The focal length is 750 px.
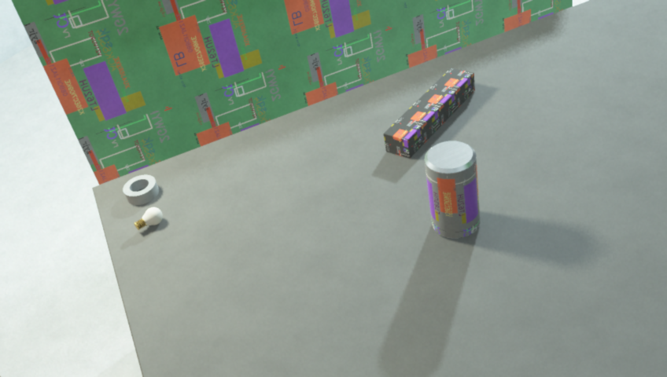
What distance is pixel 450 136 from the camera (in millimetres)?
1198

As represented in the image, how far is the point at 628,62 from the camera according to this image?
1.272 meters

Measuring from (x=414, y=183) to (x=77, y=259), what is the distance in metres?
1.316

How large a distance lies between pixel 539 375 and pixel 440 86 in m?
0.562

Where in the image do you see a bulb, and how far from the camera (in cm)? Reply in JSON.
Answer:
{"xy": [149, 218], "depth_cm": 113.4}

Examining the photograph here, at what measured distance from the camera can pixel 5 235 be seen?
2.257 meters

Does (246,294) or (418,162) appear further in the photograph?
(418,162)

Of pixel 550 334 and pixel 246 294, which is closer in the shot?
pixel 550 334

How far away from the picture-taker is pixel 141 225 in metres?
1.134

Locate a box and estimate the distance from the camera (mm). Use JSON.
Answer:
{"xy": [429, 113], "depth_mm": 1192}

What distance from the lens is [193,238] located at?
1112mm

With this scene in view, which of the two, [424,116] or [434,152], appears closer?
[434,152]

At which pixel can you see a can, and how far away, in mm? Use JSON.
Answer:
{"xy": [453, 188], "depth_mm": 958}

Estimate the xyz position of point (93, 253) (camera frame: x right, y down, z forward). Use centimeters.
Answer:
(-67.9, 18.4, 212.2)

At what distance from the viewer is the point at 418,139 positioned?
117.5 centimetres

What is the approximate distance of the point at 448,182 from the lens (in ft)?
3.124

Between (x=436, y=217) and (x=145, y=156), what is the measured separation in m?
0.770

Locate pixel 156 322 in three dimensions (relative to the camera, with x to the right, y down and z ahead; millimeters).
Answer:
(-234, 177, 993)

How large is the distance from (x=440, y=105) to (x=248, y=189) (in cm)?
33.5

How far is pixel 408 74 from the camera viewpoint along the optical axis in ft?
4.471
